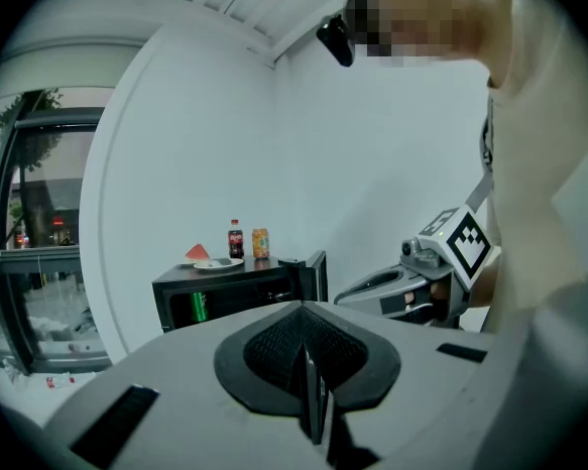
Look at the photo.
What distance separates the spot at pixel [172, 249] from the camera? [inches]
21.9 in

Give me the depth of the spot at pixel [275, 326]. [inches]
3.1 in

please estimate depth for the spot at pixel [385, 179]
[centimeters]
54.9 cm

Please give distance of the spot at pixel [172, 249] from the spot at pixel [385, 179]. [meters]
0.942 m

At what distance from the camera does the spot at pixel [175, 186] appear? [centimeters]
56.1 cm

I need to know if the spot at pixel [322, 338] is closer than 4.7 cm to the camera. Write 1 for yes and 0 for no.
0

